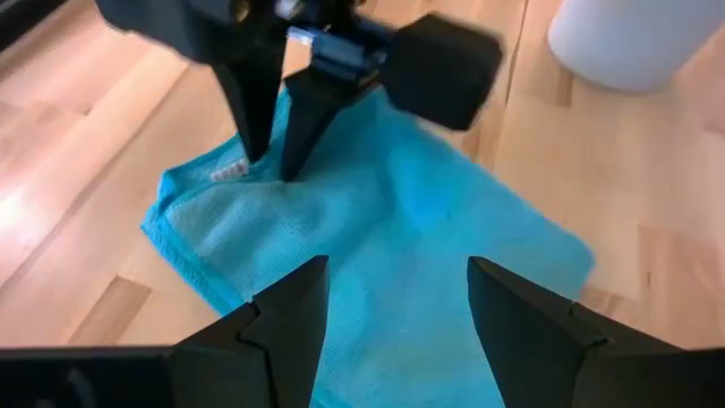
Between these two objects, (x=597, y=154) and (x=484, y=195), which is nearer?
(x=484, y=195)

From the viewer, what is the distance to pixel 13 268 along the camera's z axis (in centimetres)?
19.1

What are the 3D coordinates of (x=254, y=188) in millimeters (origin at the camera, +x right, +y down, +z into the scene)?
(-62, -10, 203)

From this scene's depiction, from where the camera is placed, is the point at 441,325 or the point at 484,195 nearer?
the point at 441,325

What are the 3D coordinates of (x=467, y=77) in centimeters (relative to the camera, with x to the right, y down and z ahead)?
(3.4, -4.4, 12.4)

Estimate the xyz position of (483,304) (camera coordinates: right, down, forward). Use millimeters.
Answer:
(30, 25, 93)

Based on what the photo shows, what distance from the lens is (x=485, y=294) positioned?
0.091 metres

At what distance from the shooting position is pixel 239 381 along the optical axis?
0.049 meters

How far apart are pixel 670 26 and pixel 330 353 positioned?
0.895 ft

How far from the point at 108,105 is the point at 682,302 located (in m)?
0.366

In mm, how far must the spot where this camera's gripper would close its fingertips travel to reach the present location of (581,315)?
51

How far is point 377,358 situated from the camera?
16.9 cm

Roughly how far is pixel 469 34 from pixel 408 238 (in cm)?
10.3

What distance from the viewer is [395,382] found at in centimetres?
16.5

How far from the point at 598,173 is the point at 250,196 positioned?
21.2cm

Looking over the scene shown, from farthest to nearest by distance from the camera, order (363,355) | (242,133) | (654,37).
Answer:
(654,37) > (242,133) > (363,355)

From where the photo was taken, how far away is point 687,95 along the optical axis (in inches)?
10.45

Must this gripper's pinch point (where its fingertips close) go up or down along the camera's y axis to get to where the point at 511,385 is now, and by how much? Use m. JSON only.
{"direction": "down", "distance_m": 0.020}

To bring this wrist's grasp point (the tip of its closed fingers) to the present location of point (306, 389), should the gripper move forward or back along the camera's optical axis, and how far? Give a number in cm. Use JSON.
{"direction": "back", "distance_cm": 2.8}

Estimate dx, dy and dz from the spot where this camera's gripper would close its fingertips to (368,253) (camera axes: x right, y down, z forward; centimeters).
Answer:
(-0.9, 0.5, 8.3)

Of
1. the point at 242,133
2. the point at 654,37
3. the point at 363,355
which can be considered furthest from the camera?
the point at 654,37

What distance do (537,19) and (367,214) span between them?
240 mm

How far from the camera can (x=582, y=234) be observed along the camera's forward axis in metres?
0.209

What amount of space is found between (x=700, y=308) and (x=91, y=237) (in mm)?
329

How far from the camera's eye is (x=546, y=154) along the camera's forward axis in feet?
0.776

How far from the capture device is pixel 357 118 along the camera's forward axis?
0.229 metres
